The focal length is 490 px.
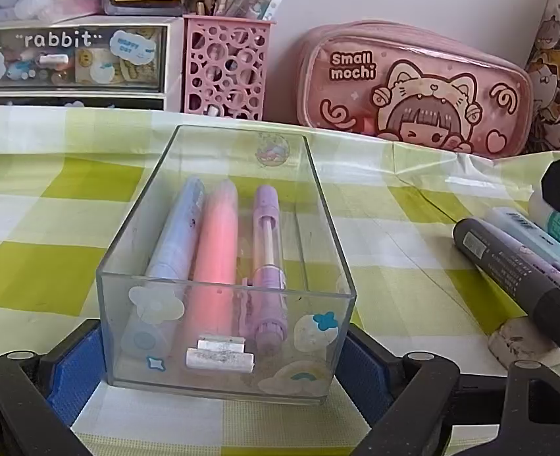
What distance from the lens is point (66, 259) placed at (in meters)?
0.212

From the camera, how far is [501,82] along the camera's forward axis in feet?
1.318

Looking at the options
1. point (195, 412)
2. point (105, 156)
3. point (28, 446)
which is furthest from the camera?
point (105, 156)

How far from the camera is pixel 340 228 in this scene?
0.913ft

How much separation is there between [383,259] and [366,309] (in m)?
0.049

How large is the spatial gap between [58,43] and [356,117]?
24.3cm

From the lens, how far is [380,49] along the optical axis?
0.376m

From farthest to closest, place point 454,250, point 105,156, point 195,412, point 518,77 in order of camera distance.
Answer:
point 518,77 → point 105,156 → point 454,250 → point 195,412

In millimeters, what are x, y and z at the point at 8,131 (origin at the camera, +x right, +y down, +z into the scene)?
(-172, -62, 275)

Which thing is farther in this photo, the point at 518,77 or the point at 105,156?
the point at 518,77

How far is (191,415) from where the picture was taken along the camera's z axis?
0.143 meters

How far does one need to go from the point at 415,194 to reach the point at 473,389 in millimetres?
262

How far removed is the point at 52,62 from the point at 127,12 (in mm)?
105

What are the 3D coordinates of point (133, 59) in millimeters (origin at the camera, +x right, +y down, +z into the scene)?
(-95, -111, 301)

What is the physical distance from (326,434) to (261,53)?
33.4 centimetres

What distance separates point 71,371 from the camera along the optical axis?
0.349 feet

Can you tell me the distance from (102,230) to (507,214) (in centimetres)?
24.1

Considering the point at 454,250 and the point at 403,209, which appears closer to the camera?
the point at 454,250

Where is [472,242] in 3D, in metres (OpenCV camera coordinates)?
(0.102, 0.008, 0.247)

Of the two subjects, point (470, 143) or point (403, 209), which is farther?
point (470, 143)

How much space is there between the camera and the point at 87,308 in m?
0.183

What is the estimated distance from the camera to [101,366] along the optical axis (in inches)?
5.09

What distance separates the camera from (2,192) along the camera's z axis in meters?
0.266
